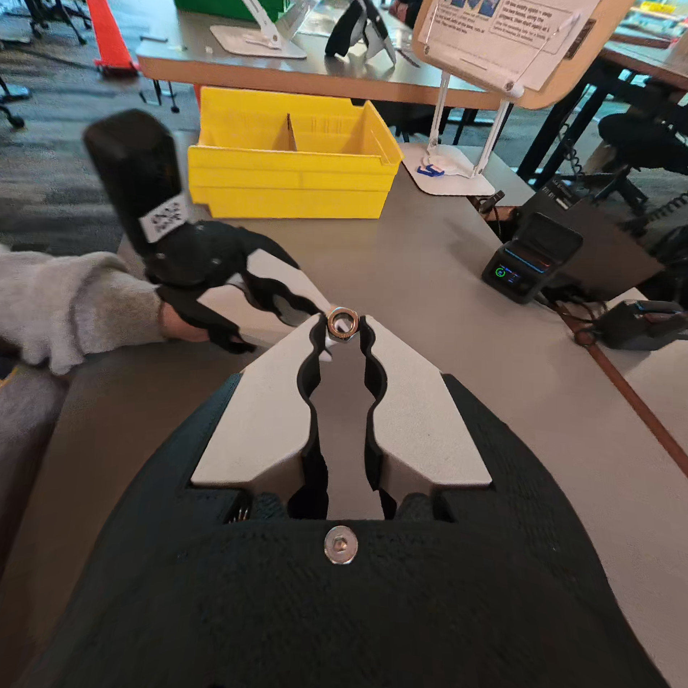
In this picture, how far from the camera is the lit screen at (508, 275)? Use centimeters. Answer in JSON.
=> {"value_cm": 39.8}
If I'm looking through this camera, how far away is the yellow divided bin at (290, 154)? Use centimeters. Answer in JSON.
=> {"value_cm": 37.3}
From where this photo was taken, how far away is the table at (428, 297)? Use centimeters. Answer in JSON.
=> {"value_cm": 39.8}
Give the 3D distance separating the table at (428, 297) and the spot at (478, 466). Use centimeters. Answer in JSON.
=> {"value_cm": 35.4}
